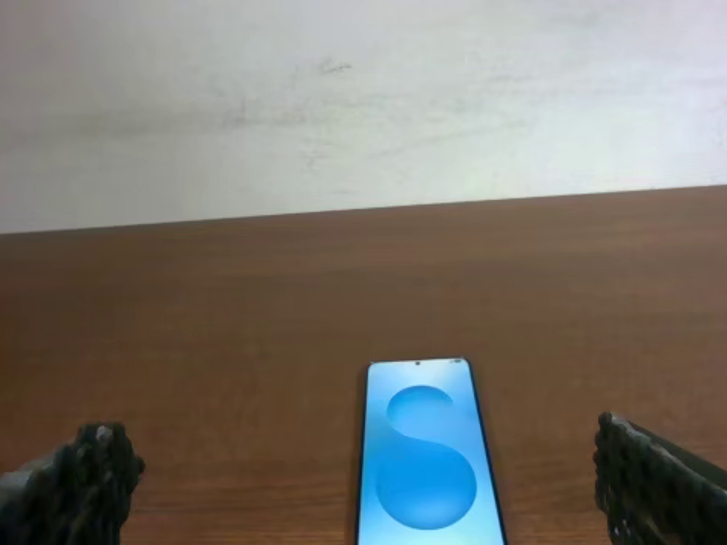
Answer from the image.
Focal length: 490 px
depth at point (494,256) - 49.6 cm.
point (373,283) range from camera - 47.3 cm.
range to point (412,347) - 38.7 cm.
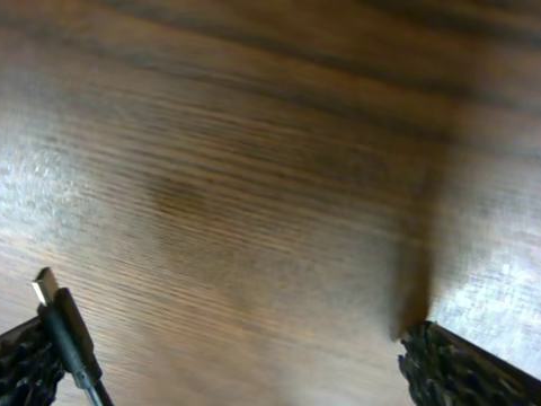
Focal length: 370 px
depth at point (54,142) - 9.2 cm.
point (170,223) range from camera - 9.9 cm.
range to point (382,239) - 9.0 cm.
